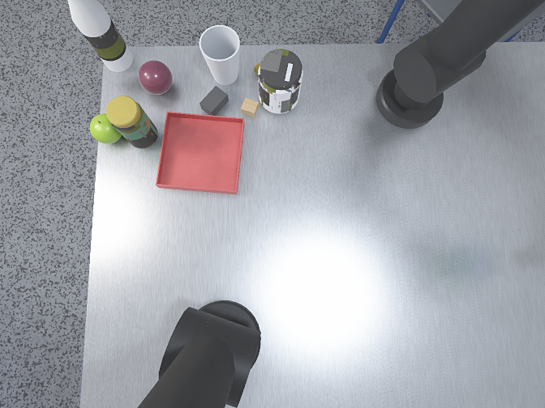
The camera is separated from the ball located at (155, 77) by 28.1 inches.
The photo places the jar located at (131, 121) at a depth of 25.0 inches.
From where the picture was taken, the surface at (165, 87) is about 29.0 inches away.
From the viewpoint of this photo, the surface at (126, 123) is 24.9 inches away.
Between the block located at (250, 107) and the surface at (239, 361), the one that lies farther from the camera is the block located at (250, 107).
